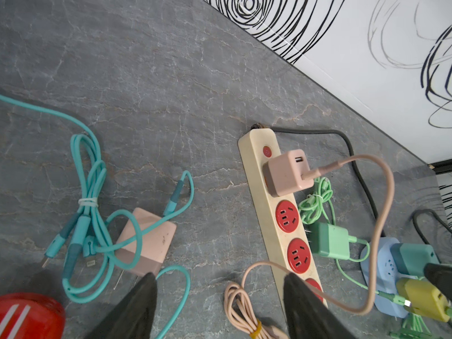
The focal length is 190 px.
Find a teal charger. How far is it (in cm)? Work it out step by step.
Pixel: (412, 256)
Edges: (414, 275), (415, 244)
Span in the image = sqrt((415 - 414)^2 + (275 - 244)^2) = 31 px
Real span: about 4.6 cm
Distance from the camera = focal length * real span / span in the image = 190 * 4.6 / 31 = 28.2 cm
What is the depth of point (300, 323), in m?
0.08
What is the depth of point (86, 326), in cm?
15.0
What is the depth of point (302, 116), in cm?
35.4
